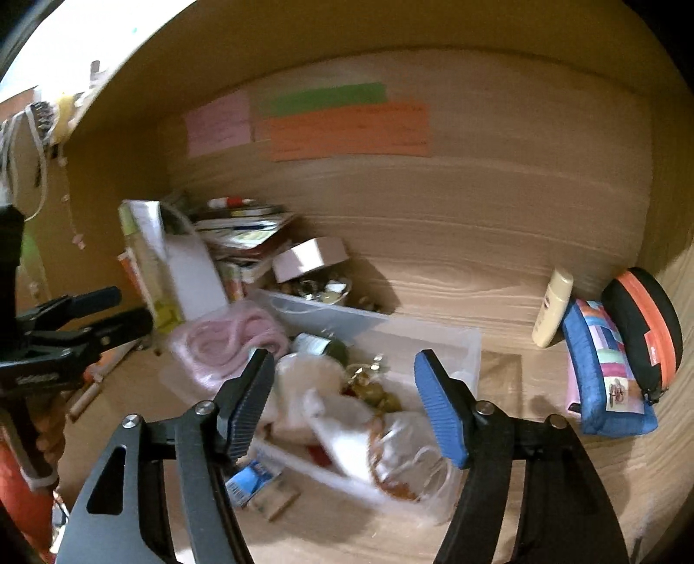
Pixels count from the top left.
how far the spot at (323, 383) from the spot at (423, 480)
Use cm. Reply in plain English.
The spot at (323, 383) and the spot at (423, 480) sit about 11.2cm from each other.
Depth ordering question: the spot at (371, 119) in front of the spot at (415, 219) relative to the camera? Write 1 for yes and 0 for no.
1
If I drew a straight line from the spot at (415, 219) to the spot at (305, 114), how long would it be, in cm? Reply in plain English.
From the spot at (415, 219) to the spot at (305, 114) it is 19.2cm.
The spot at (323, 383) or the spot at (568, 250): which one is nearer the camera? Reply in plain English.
Measured from the camera, the closer of the spot at (323, 383) and the spot at (568, 250) is the spot at (323, 383).
